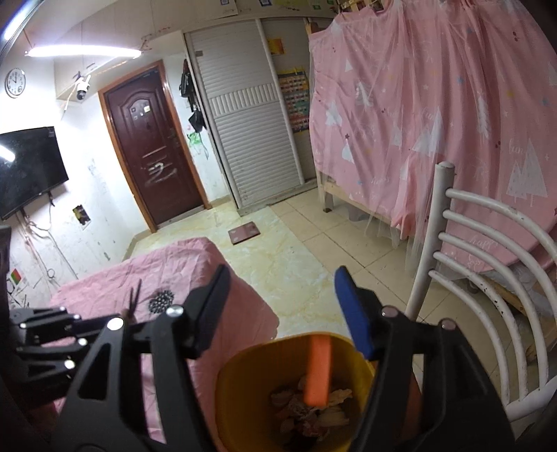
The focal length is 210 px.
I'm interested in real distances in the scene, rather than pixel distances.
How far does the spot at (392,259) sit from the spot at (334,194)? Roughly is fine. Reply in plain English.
The actual distance between the spot at (334,194) and the spot at (392,259) is close to 0.7 m.
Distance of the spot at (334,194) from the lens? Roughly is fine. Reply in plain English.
By my estimate, the spot at (334,194) is 1.6 m from the camera.
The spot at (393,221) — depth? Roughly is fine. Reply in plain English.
In this image, the depth of the spot at (393,221) is roughly 1.0 m.
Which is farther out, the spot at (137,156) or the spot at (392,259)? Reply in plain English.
Checking the spot at (137,156) against the spot at (392,259), the farther from the camera turns out to be the spot at (137,156).
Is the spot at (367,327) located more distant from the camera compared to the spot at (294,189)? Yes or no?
no
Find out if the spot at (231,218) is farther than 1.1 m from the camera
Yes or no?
yes
